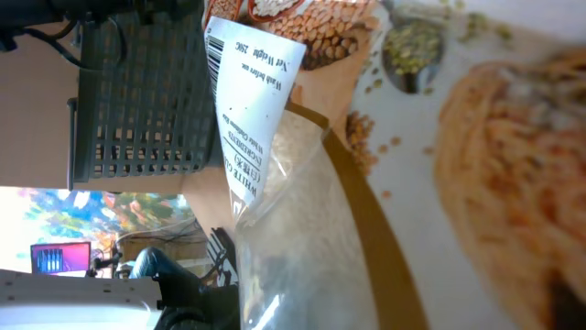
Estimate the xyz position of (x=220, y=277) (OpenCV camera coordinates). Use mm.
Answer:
(-133, 214, 561)

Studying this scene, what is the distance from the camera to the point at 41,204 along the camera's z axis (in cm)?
217.5

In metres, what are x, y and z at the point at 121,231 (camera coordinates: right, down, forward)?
(-1.457, 0.581, 2.544)

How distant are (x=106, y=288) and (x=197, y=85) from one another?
1.201ft

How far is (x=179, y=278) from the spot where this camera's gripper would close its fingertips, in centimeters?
40.3

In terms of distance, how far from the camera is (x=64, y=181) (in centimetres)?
77.6

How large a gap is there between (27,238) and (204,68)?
97.07 inches

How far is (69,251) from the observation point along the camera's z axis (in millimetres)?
2195

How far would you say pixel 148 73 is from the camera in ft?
1.65

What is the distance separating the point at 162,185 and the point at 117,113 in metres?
0.43

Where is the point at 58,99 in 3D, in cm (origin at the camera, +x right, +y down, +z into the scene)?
(-55.1, -15.3, 69.8)

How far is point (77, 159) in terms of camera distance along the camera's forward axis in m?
0.51

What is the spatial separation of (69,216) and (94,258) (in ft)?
1.27

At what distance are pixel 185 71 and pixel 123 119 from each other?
13.8 centimetres

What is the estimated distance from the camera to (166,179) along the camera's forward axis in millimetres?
897

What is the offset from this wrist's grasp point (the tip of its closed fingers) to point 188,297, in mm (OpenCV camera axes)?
(-144, 153, 322)

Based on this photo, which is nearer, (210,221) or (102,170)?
(102,170)

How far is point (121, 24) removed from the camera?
44.7cm

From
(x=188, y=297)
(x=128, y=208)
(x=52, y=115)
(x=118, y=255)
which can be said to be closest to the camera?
(x=188, y=297)

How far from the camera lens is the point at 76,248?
2230 mm

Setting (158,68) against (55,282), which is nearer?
(55,282)

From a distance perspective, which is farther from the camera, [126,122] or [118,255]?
[118,255]

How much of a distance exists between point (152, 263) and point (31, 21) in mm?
1795

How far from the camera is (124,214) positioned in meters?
2.54

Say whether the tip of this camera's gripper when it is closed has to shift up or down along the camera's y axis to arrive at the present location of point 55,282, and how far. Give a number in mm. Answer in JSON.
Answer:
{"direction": "down", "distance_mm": 101}

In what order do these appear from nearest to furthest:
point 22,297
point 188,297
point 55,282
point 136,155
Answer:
point 22,297, point 55,282, point 188,297, point 136,155
